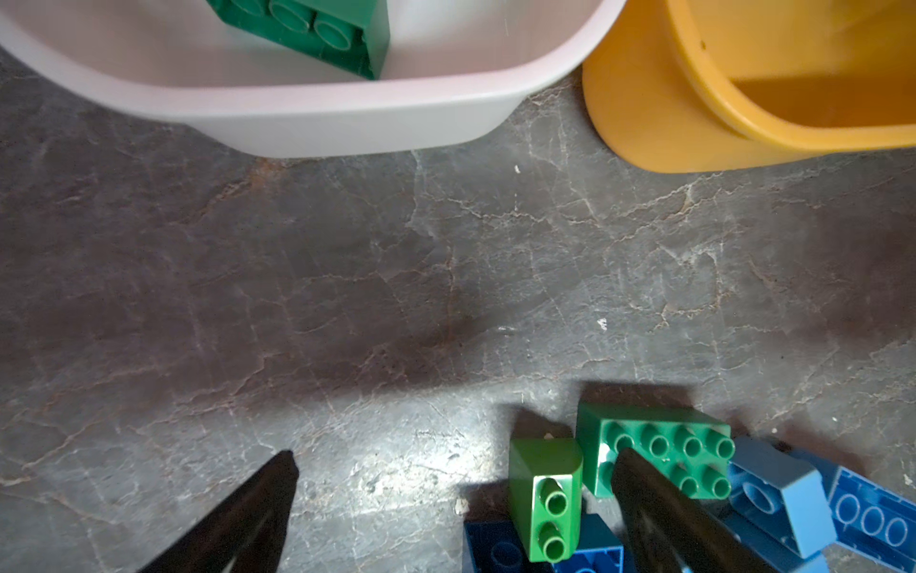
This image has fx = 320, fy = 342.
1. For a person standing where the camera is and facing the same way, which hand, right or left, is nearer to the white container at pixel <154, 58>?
left
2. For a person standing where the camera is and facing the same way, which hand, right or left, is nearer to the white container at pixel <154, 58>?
left
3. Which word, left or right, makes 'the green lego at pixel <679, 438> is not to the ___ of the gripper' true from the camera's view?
left
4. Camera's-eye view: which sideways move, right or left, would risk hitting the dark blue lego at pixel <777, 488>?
right
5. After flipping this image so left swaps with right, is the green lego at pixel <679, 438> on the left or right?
left
